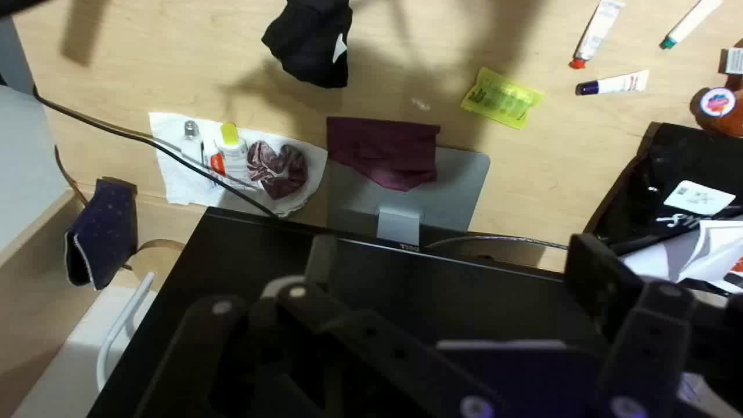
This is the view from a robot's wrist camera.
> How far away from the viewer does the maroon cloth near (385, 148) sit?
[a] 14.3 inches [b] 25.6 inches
[b]
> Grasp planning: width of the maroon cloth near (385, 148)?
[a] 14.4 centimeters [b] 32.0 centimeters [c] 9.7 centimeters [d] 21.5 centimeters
[c]
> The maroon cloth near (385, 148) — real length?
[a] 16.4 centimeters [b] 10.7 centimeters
[a]
